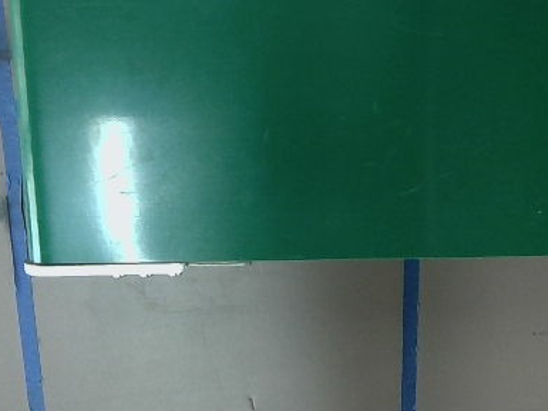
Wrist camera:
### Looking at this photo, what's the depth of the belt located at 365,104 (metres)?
0.328 metres

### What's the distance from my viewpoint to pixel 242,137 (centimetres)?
33.0 centimetres

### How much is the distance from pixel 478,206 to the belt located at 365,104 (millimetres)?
80 millimetres

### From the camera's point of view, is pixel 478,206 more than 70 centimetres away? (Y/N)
N

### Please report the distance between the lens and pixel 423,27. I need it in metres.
0.320 metres

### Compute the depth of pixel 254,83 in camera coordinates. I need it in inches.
12.8 inches

